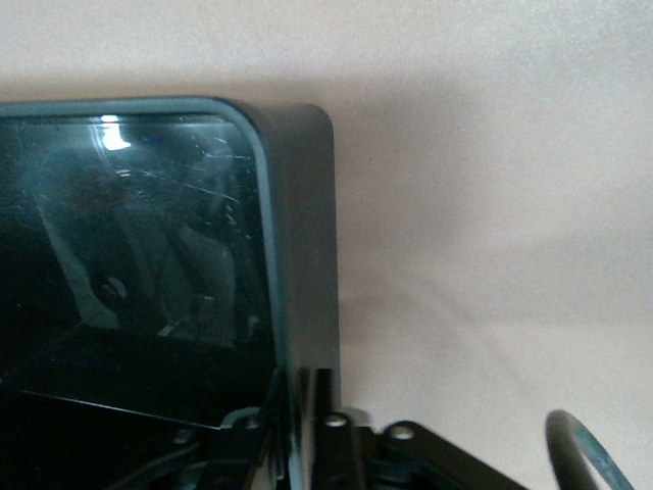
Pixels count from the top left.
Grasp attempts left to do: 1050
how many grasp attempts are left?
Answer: 1050 attempts
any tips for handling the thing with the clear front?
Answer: Avoid rubbing or scraping the glossy front, since it already shows scratches.
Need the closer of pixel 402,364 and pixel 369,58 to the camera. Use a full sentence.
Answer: Between pixel 369,58 and pixel 402,364, the nearer to the camera turns out to be pixel 369,58.
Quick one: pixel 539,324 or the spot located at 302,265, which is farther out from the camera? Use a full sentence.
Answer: Comparing how far the spot located at 302,265 and pixel 539,324 are from the camera, the farther is pixel 539,324.
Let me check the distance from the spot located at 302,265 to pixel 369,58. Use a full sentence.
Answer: Pixel 369,58 lies at a distance from the spot located at 302,265 of about 10.7 centimeters.
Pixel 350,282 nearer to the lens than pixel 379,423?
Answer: yes
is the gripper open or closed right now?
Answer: Can't tell for sure, since the dark parts at the bottom edge are only partly in view.
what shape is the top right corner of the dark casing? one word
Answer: Rounded
